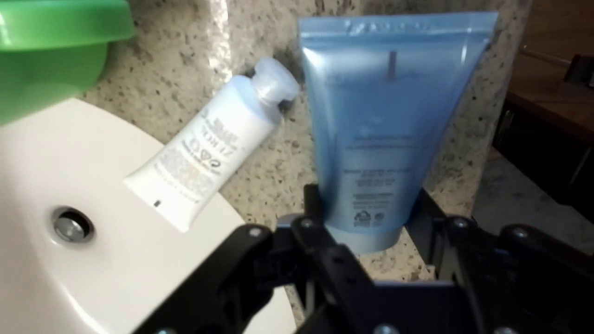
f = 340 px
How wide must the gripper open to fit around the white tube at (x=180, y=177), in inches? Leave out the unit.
1.2
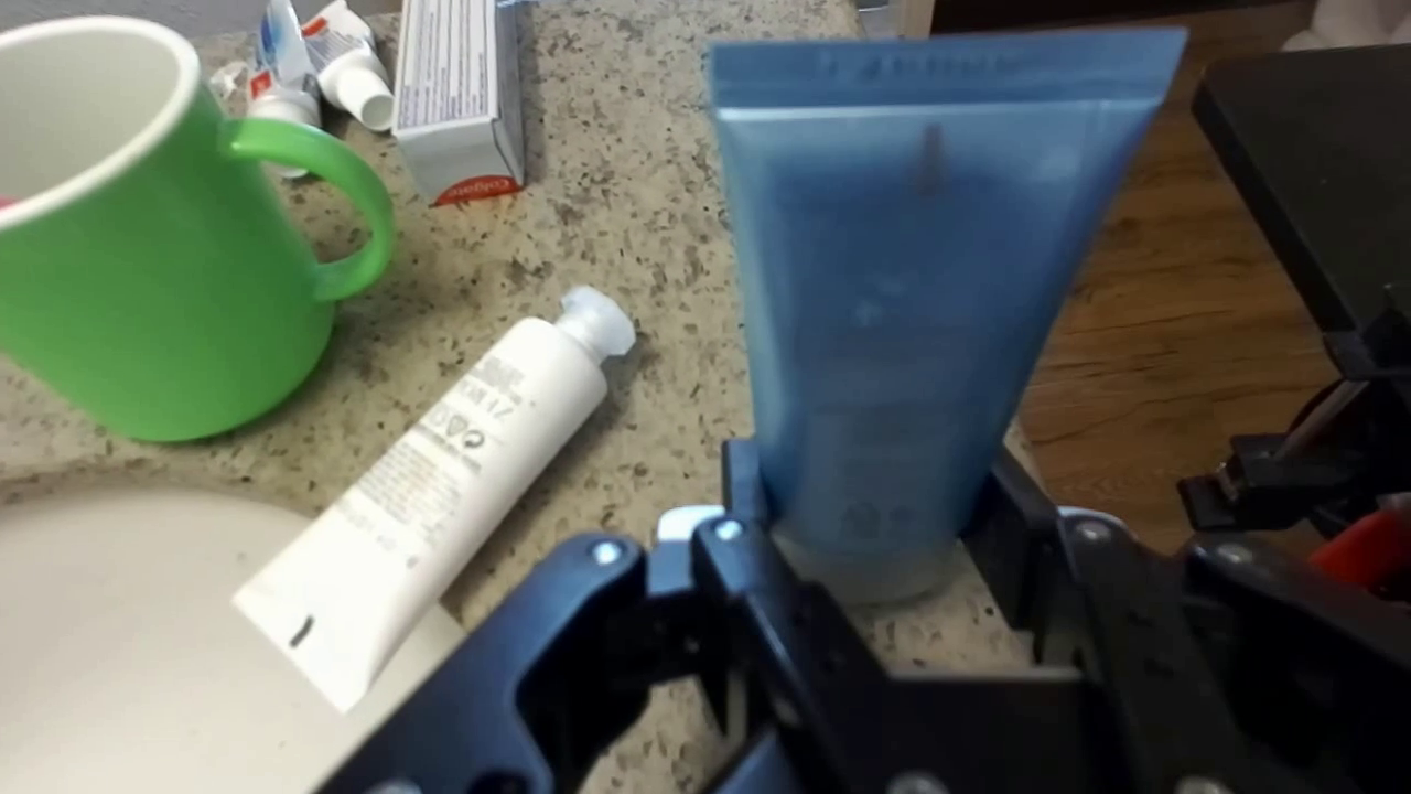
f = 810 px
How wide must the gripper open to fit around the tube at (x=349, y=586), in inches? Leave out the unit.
1.2
